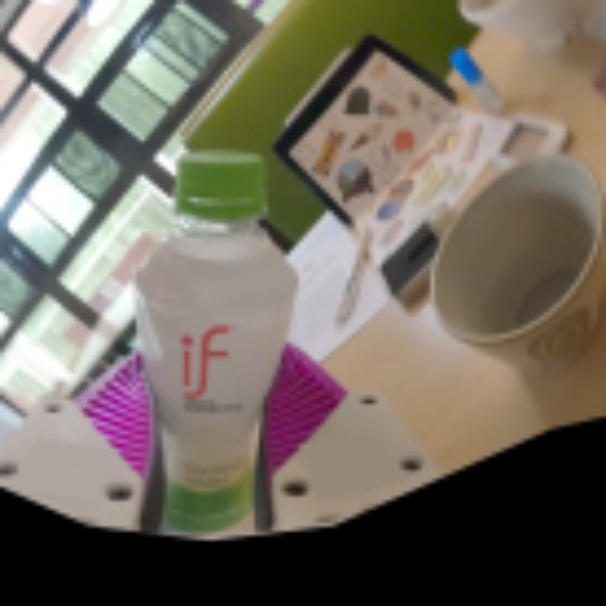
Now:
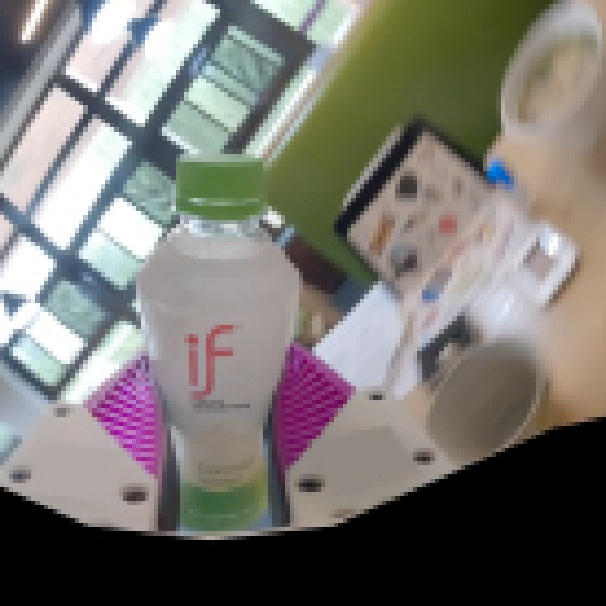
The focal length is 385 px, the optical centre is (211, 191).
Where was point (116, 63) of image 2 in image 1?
[59, 32]
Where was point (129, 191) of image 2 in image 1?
[62, 161]
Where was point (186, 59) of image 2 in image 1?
[129, 31]
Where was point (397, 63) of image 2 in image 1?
[346, 19]
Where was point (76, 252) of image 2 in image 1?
[6, 224]
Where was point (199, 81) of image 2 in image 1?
[141, 53]
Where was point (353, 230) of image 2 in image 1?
[295, 150]
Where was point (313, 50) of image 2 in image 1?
[259, 30]
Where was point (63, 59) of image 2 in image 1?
[8, 25]
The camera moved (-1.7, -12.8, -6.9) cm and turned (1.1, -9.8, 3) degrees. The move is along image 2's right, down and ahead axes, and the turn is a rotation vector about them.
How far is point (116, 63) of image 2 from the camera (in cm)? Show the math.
Same point in image 1: (59, 32)
Lens distortion: too large to triangulate
Depth: about 319.3 cm
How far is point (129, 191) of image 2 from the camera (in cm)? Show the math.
Same point in image 1: (62, 161)
Lens distortion: too large to triangulate
Depth: about 330.3 cm
